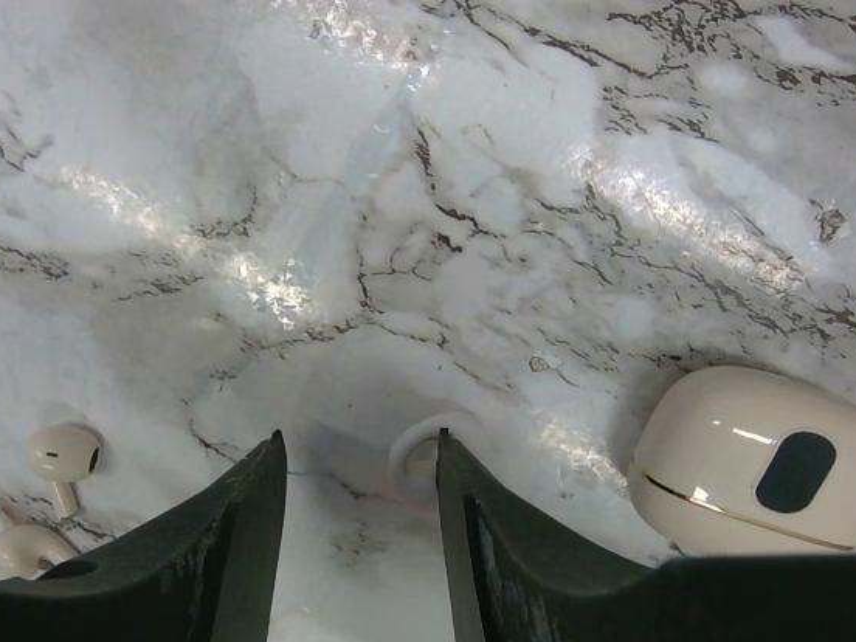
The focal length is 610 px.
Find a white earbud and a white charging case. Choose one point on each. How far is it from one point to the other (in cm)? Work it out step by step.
White earbud: pixel (62, 453), depth ≈ 16.2 cm
White charging case: pixel (751, 461), depth ≈ 12.9 cm
Offset across the image ≈ 16.5 cm
Depth offset = 16.2 - 12.9 = 3.3 cm
Total distance = √(offset across the image² + depth offset²) = √(16.5² + 3.3²) = 16.8 cm
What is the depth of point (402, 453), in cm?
16.3
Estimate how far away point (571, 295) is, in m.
0.145
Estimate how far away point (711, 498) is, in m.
0.133
